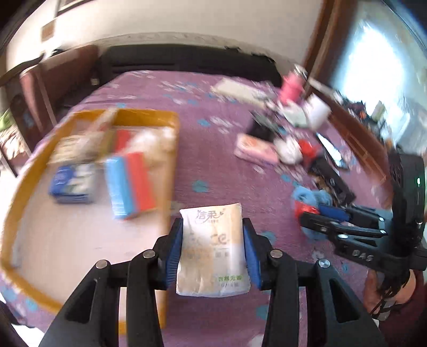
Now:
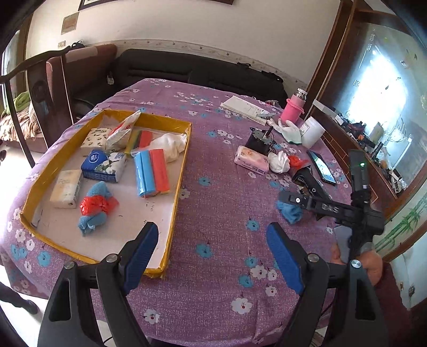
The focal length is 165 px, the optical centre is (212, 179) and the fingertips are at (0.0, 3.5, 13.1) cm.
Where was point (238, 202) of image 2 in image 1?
[245, 209]
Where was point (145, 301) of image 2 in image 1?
out of view
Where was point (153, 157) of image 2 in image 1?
[129, 165]
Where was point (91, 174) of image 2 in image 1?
[61, 197]
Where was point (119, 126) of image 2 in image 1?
[92, 130]
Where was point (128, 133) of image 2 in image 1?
[100, 137]
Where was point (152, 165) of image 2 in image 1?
[129, 176]
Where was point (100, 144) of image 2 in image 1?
[72, 156]
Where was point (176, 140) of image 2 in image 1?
[159, 136]
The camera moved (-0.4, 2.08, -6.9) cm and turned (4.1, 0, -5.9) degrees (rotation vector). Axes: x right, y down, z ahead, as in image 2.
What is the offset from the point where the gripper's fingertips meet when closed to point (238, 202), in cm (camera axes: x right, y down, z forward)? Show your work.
In image 1: (245, 209)
Lens distortion: small
Without the rotation = (245, 209) rotated by (-4.1, 0, 5.9) degrees = (242, 225)
Disparity in y = 225 − 202 = 23 px
Pixels from centre = 225 − 179 = 46 px
Depth = (focal length × move down − pixels from centre × move ahead) ÷ disparity = (165 × 2.08 − 46 × (-6.9)) ÷ 23 = (343.2 − (-317.4)) ÷ 23 = 660.6 ÷ 23 = 28.7 cm
Right of the camera = (x − centre x) × depth ÷ focal length = (238 − 212) × 28.7 ÷ 165 = 4.5 cm
Down from the camera = (y − centre y) × depth ÷ focal length = (202 − 179) × 28.7 ÷ 165 = 4.0 cm
From the fingertips = (right, down, depth) − fingertips = (4.5, 4.0, 28.7) − (0.0, 3.5, 13.1) = (4.5, 0.5, 15.6) cm
Would the fingertips close on that exact spot? no
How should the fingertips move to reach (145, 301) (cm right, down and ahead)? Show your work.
In image 1: out of view, so can't triangulate
Depth ≈ 13.3 cm
Right of the camera ≈ -7.4 cm
Down from the camera ≈ 13.4 cm
From the fingertips = (right, down, depth) − fingertips = (-7.4, 13.4, 13.3) − (0.0, 3.5, 13.1) = (-7.4, 9.9, 0.2) cm
Would the fingertips close on that exact spot? no
